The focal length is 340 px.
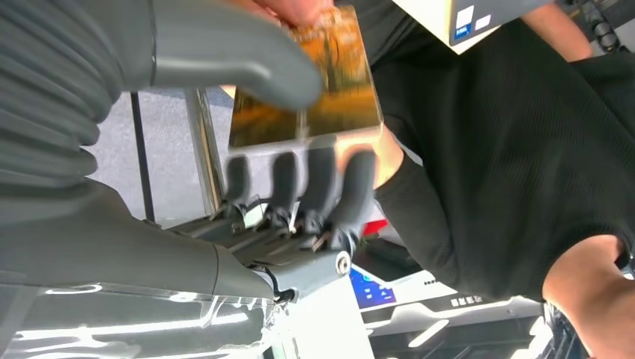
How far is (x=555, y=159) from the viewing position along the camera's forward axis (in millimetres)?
424

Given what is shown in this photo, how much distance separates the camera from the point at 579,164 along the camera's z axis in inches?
16.45

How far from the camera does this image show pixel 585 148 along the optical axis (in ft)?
1.379

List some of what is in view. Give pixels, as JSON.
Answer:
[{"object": "glossy orange-brown rectangular card", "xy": [329, 89]}]

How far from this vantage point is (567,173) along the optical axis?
16.52 inches

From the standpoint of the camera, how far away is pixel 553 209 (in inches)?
16.59
